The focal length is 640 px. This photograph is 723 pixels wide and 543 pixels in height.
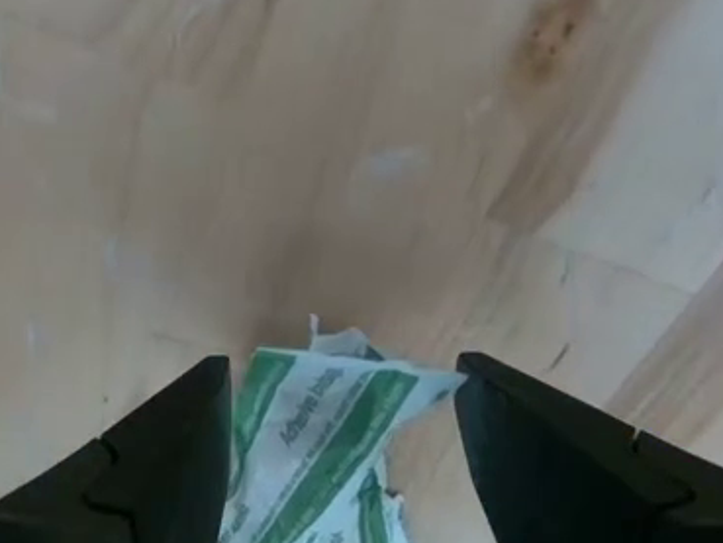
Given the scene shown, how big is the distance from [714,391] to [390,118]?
9.3 cm

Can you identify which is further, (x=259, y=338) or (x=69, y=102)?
(x=259, y=338)

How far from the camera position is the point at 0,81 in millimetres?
87

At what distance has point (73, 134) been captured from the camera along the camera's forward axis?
9.2 cm

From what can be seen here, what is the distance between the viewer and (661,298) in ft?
0.417

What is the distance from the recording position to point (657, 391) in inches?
5.47

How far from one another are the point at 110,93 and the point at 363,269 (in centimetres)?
5.1

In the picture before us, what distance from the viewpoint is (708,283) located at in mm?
127

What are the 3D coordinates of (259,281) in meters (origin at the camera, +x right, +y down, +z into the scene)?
(-0.018, 0.002, 0.111)

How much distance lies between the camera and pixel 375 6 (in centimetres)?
9.1

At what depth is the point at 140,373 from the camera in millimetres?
117

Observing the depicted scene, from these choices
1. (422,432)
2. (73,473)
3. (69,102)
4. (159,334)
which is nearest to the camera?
(73,473)

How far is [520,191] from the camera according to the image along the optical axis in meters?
0.110

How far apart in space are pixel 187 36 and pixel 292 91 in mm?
17

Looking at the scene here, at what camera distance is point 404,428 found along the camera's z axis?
0.134 meters

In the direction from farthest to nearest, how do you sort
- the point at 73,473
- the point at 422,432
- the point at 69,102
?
the point at 422,432, the point at 69,102, the point at 73,473

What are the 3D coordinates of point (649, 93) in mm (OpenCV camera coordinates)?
(45, -28, 105)

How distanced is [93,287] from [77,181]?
0.020m

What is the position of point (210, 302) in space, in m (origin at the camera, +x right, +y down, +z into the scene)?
(-0.027, 0.006, 0.111)

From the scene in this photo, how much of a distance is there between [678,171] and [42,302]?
0.112 m

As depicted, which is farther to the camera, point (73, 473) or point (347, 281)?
point (347, 281)

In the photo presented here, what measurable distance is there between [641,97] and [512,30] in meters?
0.025

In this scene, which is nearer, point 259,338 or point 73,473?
point 73,473
